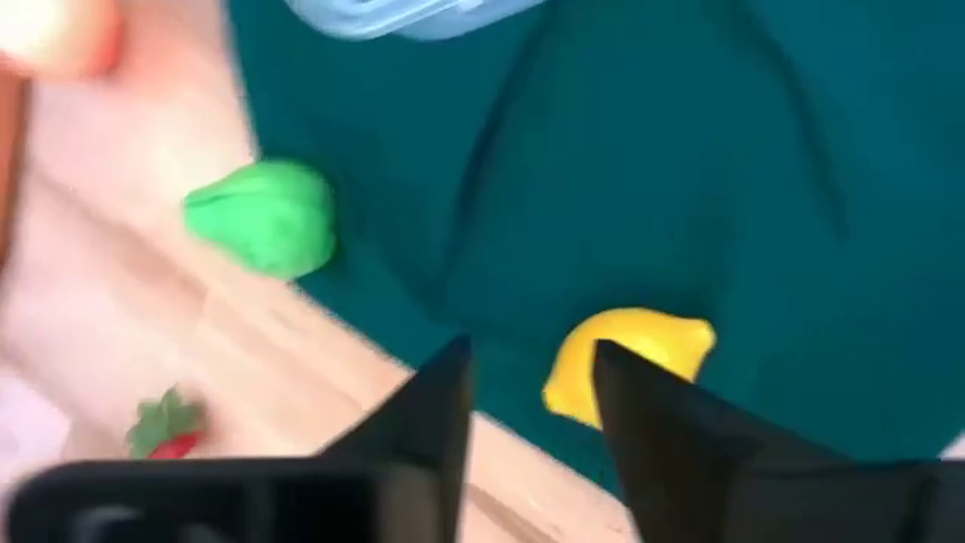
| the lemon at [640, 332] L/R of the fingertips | right |
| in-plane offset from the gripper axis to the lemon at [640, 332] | right by 4.7 cm, down by 2.5 cm |
